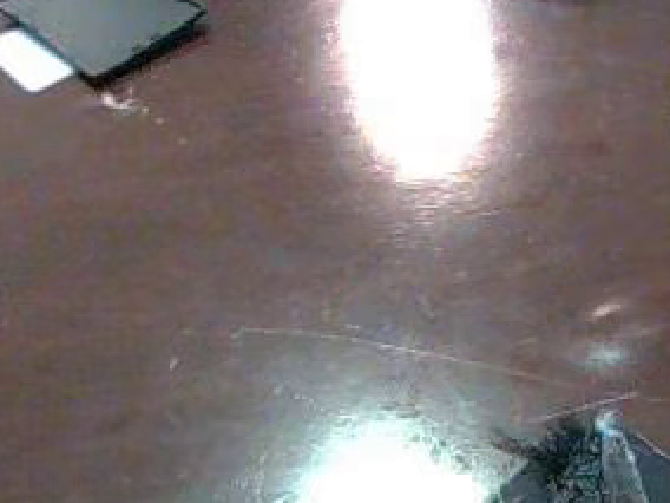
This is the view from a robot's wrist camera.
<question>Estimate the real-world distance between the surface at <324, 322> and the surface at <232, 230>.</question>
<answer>2.1 in</answer>
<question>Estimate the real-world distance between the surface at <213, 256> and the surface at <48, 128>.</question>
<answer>4.0 in</answer>
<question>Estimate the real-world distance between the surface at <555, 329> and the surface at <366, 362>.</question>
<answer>2.1 in</answer>
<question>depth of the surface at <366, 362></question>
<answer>10.4 in</answer>
